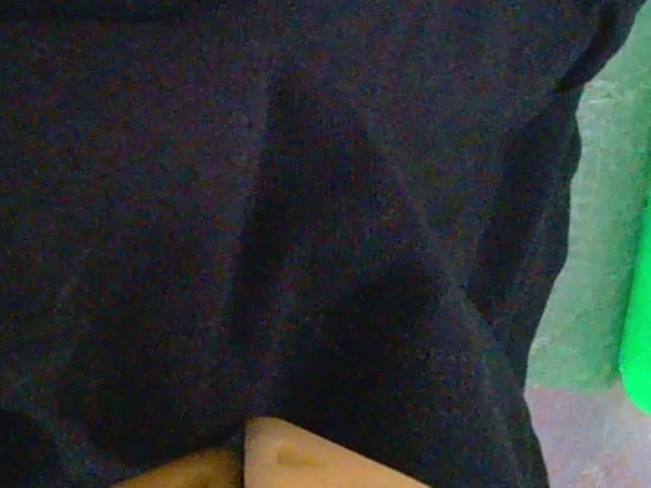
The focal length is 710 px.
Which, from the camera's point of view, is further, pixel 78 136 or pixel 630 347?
pixel 630 347

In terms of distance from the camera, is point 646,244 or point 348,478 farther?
point 646,244

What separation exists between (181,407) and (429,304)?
0.031m

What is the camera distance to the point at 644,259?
0.328 m

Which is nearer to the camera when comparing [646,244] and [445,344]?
[445,344]

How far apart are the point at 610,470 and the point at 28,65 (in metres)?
0.385

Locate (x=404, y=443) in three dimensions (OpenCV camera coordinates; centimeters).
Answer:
(1.0, 2.5, 9.3)

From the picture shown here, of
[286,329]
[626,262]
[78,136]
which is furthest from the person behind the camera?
[626,262]

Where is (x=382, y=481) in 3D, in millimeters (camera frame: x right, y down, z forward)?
(5, 24, 74)

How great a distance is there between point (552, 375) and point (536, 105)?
13.4 centimetres

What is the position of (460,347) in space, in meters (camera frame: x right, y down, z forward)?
(0.016, 0.013, 0.091)

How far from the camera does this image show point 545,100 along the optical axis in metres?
0.177

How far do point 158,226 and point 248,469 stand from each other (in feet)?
0.086

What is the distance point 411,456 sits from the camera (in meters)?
0.093

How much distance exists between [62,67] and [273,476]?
44mm

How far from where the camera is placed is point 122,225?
68 mm

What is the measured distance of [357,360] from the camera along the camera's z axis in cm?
9.2

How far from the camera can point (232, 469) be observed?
0.077 metres

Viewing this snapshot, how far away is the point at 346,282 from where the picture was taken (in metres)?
0.088

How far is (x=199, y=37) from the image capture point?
0.237 ft

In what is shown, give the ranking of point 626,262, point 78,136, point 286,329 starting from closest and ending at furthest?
point 78,136
point 286,329
point 626,262

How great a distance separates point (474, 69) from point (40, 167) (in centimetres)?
9.6

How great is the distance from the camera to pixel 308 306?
0.088 m
